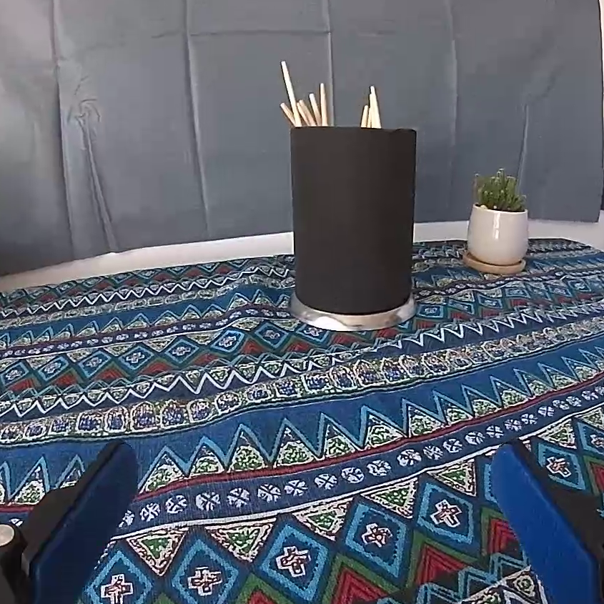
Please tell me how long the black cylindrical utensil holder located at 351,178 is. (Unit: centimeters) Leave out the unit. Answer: 16.1
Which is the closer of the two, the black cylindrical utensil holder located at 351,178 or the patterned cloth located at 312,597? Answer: patterned cloth
